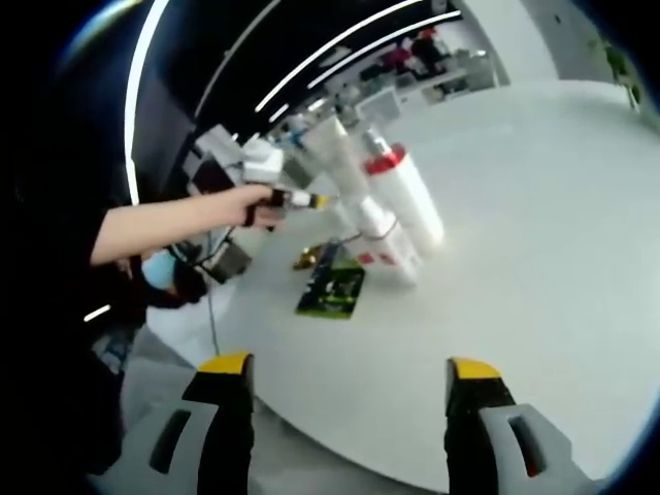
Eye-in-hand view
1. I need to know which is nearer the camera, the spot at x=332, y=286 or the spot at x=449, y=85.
the spot at x=332, y=286
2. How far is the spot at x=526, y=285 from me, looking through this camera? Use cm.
14.5 cm
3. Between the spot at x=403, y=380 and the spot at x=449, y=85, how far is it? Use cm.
275.3 cm
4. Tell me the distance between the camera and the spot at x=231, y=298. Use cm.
55.5 cm
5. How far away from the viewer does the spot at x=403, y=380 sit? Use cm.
16.5 cm
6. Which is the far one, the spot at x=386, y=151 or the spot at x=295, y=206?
the spot at x=295, y=206
